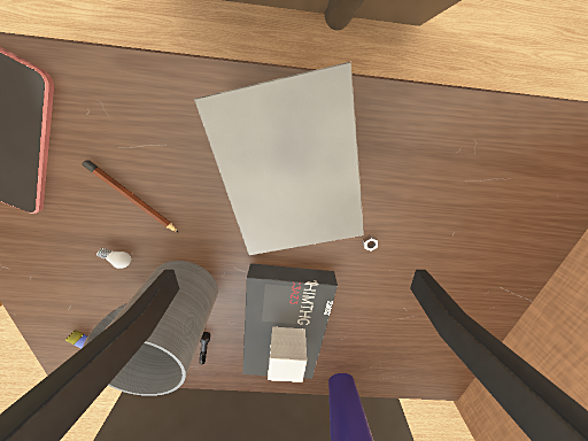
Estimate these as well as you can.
(1) What is the depth value of the nut at 372,245?
Solution: 288 mm
(2) Compute the norm of the vector from the box at 288,157 to the bulb at 115,257.
Solution: 256 mm
(3) which one is more distant the pencil at 128,194 or the box at 288,157
Solution: The pencil
(4) camera to the phone at 24,131 distance pls
Solution: 222 mm
(5) How distant is the cube at 287,354 from the phone at 24,131?
Solution: 357 mm
(6) So how far away from us is the bulb at 115,257 in this picture?
Solution: 278 mm
(7) The cube at 287,354 or pixel 333,179, farther from camera?
Solution: The cube at 287,354
(8) Give me the range from the camera to pixel 470,233.
Solution: 286 mm
